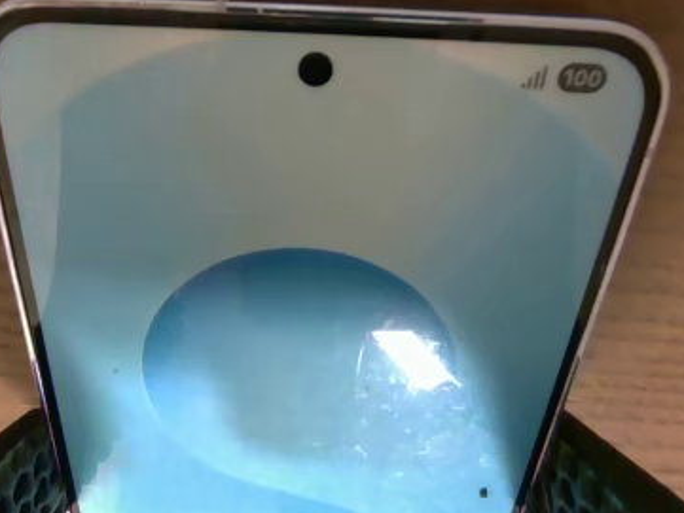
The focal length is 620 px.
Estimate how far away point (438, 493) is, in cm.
9.1
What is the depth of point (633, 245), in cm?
8.1
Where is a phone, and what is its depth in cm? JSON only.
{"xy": [313, 186], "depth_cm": 6.8}
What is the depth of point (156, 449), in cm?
8.8
